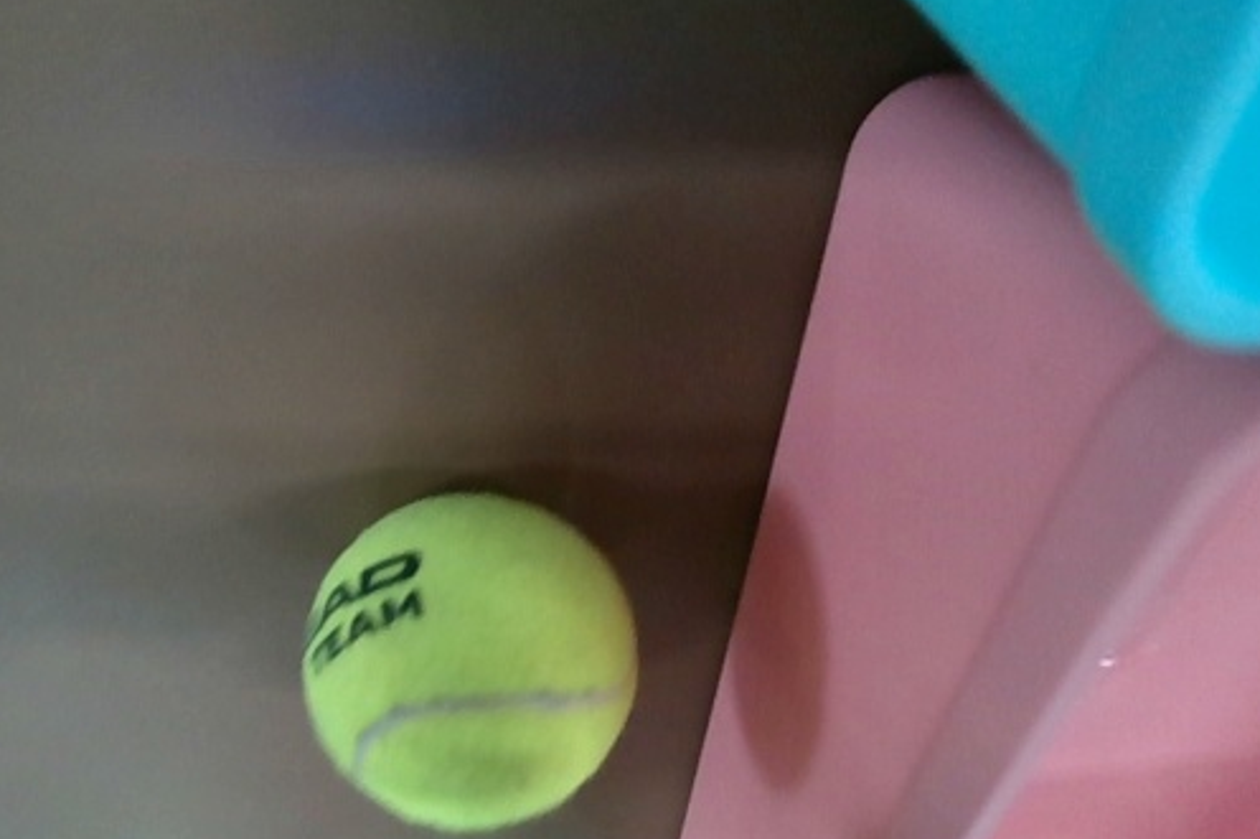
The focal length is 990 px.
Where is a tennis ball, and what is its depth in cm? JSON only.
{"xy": [473, 659], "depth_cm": 16.7}
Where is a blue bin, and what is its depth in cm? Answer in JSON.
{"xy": [1146, 102], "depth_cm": 6.6}
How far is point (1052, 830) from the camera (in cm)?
33.0
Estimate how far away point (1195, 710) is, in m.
0.29
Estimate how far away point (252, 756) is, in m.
0.26
